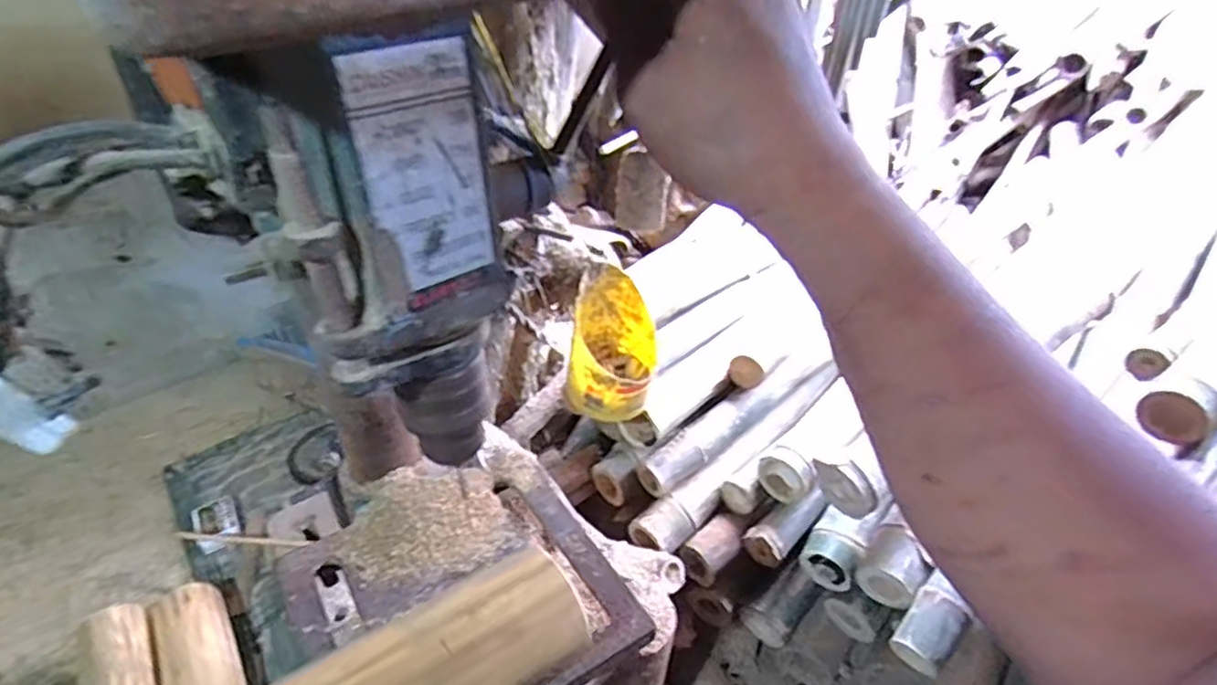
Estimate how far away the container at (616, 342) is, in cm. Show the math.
Opposite edges: (620, 268), (603, 423)
Actual size: about 16.1 cm
Size in pixels = sqrt((620 - 603)^2 + (423 - 268)^2) = 156 px
Focal length: about 660 px
Distance = focal length * actual size / size in pixels = 660 * 16.1 / 156 = 68.1 cm
